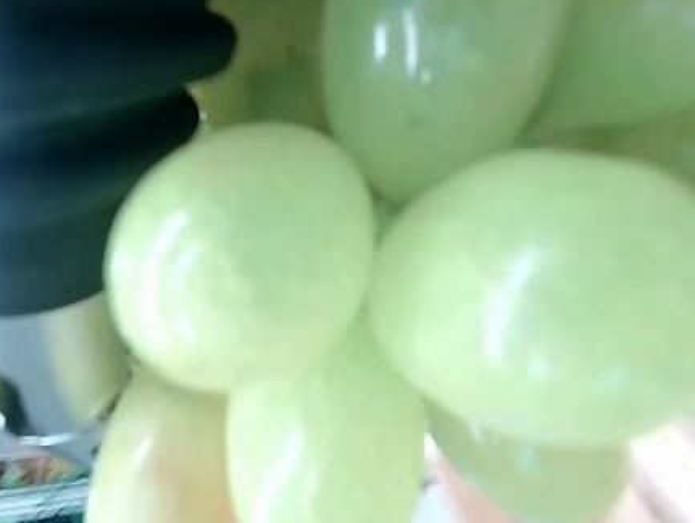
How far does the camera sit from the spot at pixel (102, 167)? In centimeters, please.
About 6.3 cm.
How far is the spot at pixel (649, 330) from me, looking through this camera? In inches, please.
The depth is 1.7 in.
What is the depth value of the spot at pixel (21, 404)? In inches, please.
Around 3.3 in.
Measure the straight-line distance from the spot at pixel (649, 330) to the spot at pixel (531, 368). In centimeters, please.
1.0 cm
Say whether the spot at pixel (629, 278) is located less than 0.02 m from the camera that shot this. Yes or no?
no
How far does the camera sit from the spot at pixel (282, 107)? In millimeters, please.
Depth: 73 mm.
